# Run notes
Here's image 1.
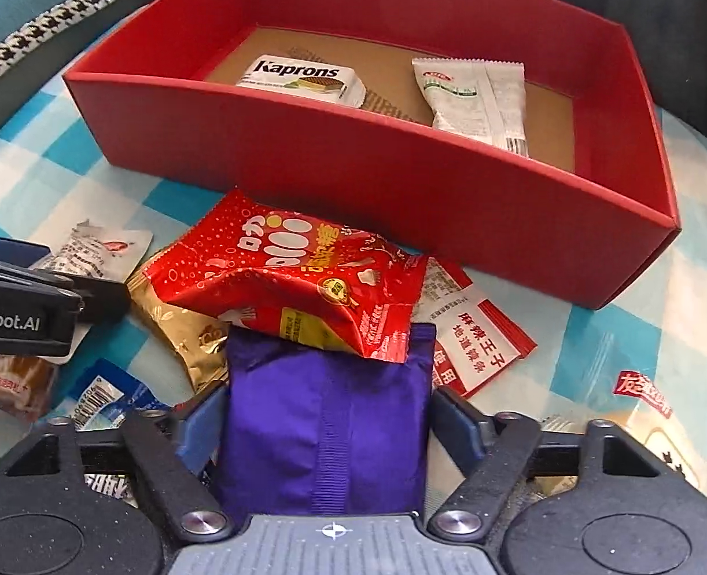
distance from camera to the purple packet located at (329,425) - 0.121 meters
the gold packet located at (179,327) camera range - 0.168 meters
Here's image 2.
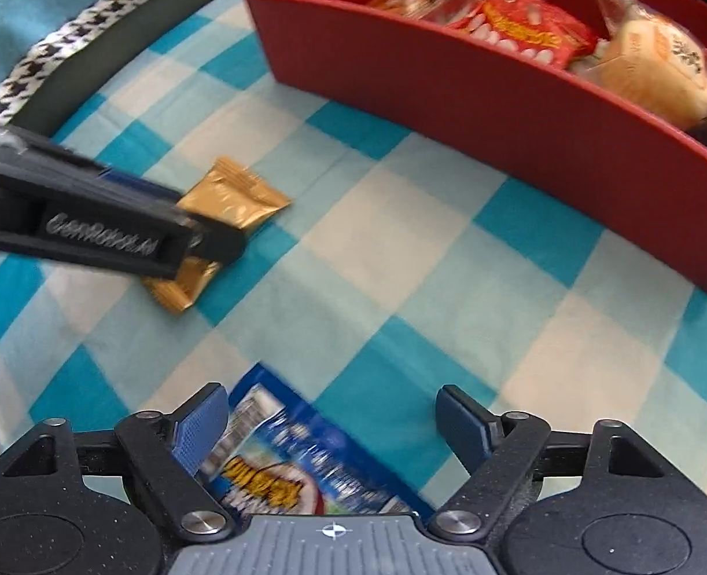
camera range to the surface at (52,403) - 0.178 meters
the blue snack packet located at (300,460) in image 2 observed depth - 0.157 meters
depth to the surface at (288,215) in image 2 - 0.204 meters
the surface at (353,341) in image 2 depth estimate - 0.174 meters
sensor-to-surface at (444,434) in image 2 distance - 0.128 meters
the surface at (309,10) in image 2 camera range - 0.175 meters
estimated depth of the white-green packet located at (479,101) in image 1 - 0.215 meters
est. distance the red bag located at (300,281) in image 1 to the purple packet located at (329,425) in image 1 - 0.048 meters
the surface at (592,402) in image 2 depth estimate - 0.150 meters
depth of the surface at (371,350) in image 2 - 0.172 meters
